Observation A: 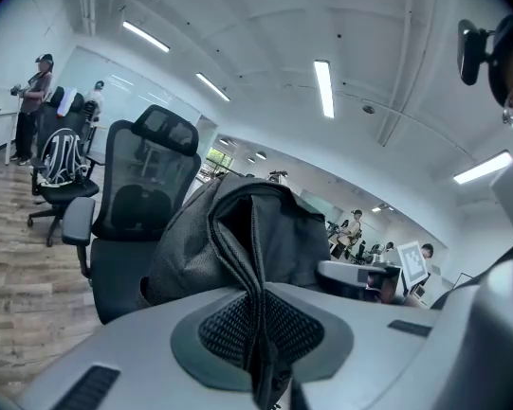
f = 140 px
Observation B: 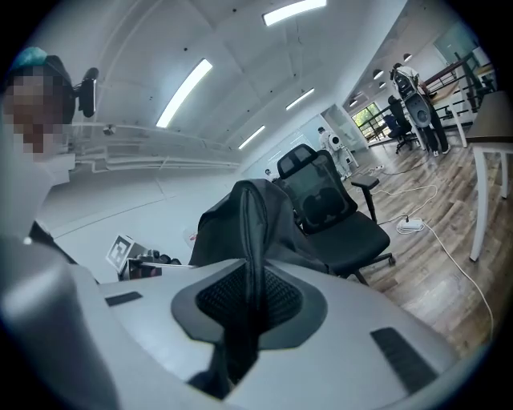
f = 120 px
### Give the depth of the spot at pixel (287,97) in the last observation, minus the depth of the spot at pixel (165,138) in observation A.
3.04 m

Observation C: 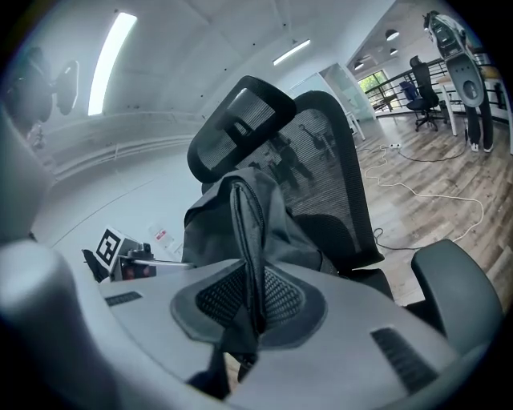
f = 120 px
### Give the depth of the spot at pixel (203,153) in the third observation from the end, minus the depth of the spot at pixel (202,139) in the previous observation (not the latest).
2.03 m

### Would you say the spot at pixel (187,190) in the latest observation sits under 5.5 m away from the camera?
Yes

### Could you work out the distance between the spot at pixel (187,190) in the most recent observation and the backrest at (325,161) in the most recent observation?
About 3.10 m

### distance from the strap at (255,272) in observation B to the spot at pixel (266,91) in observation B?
About 4.91 m

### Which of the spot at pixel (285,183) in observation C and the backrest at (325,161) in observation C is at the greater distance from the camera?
The spot at pixel (285,183) in observation C

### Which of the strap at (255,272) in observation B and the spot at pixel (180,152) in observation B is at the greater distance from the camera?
The spot at pixel (180,152) in observation B

